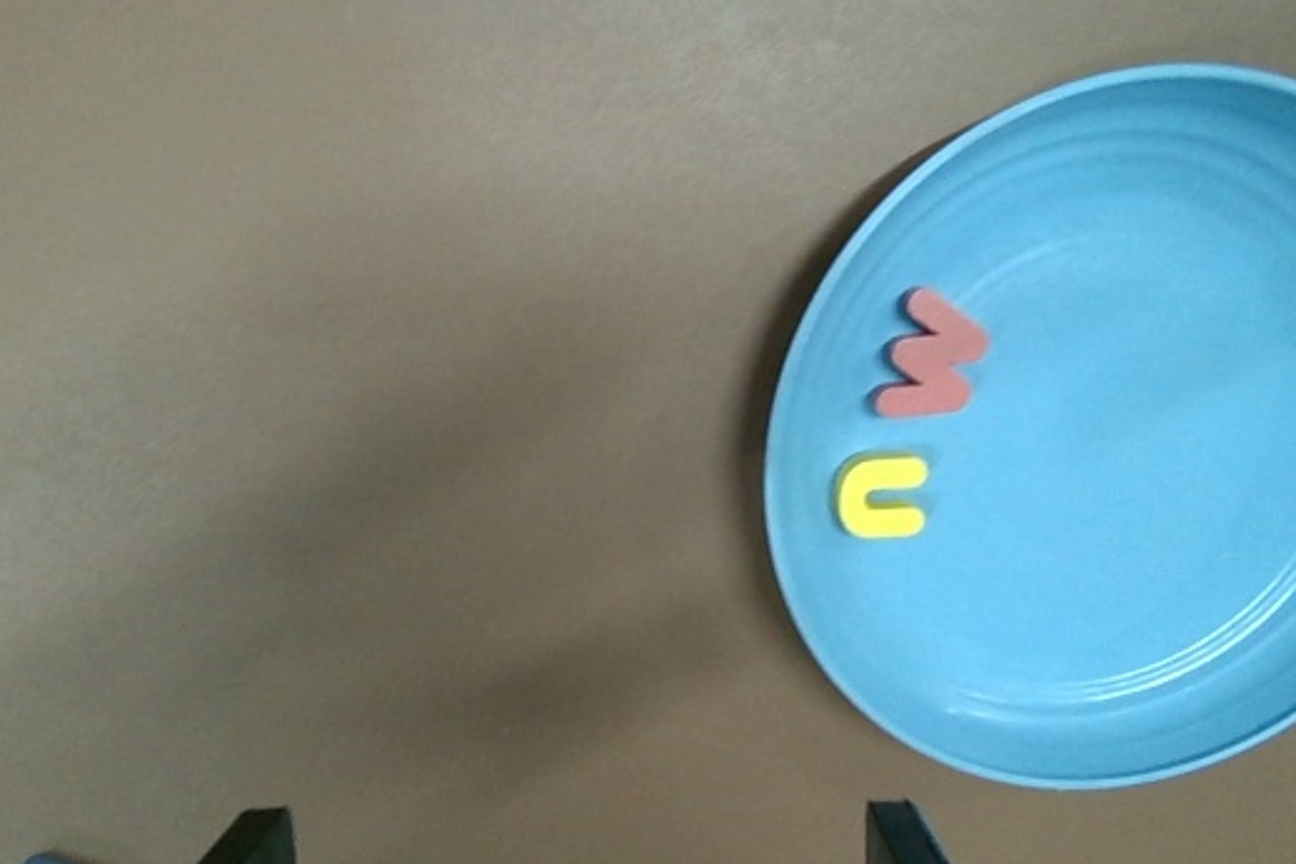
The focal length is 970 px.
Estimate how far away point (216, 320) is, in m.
0.255
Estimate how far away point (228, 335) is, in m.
0.256
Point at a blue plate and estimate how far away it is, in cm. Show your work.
Location: (1104, 463)
Edges: (1103, 76), (1103, 785)
Span in the image = 785 − 76 = 709 px
Physical span ≈ 19.7 cm
Depth = focal length × physical span / span in the image = 970 × 19.7 / 709 = 27.0 cm
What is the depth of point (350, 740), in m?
0.290
